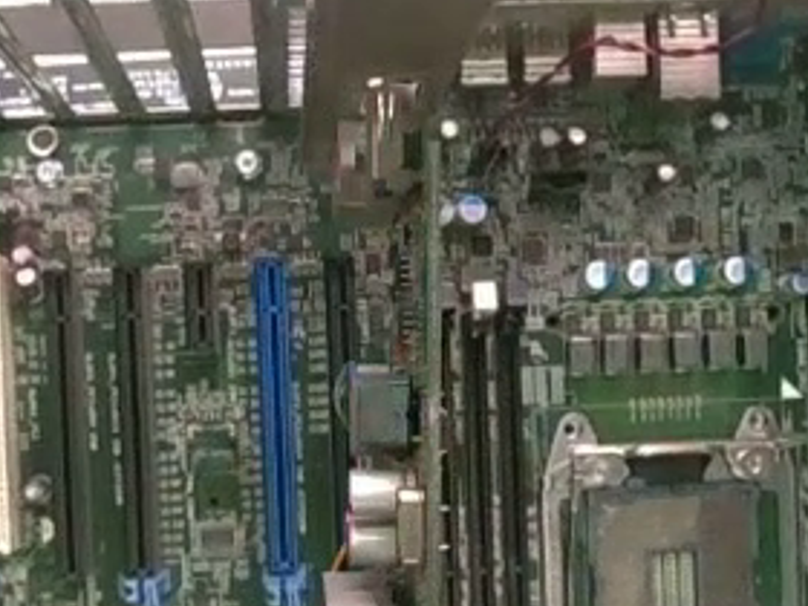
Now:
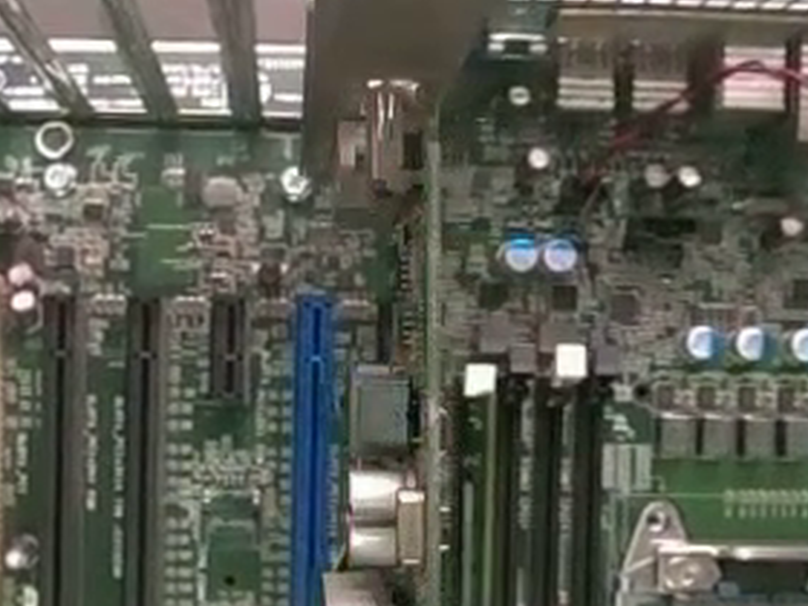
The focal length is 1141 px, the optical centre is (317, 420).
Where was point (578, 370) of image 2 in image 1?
[492, 303]
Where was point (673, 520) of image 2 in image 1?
[585, 428]
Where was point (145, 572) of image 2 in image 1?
[143, 499]
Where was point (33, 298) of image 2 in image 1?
[34, 274]
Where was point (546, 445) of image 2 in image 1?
[473, 370]
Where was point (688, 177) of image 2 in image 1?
[576, 136]
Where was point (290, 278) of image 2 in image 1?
[248, 244]
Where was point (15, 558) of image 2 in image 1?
[33, 493]
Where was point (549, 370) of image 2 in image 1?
[470, 305]
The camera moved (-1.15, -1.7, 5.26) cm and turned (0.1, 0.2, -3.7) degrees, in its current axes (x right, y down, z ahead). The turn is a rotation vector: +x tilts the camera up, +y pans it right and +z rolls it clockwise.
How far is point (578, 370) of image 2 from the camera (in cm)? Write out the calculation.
Match in image 1: (492, 303)
Lens distortion: small
With the camera's turn undone = (492, 303) rotated by (-0.1, -0.2, 3.7) degrees = (495, 316)
Parallax in x = 495 - 578 = -83 px
Pixels from centre = 495 - 317 = 178 px
Depth = (focal length × move right - pixels from centre × move ahead) / parallax = (1141 × (-1.15) - 178 × 5.26) / (-83) = (-1312.15 - 936.28) / (-83) = -2248.43 / (-83) = 27.1 cm
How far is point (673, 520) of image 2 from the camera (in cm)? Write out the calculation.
Match in image 1: (585, 428)
Lens distortion: small
With the camera's turn undone = (585, 428) rotated by (-0.1, -0.2, 3.7) degrees = (580, 447)
Parallax in x = 580 - 673 = -93 px
Pixels from centre = 580 - 317 = 263 px
Depth = (focal length × move right - pixels from centre × move ahead) / parallax = (1141 × (-1.15) - 263 × 5.26) / (-93) = (-1312.15 - 1383.38) / (-93) = -2695.53 / (-93) = 29.0 cm
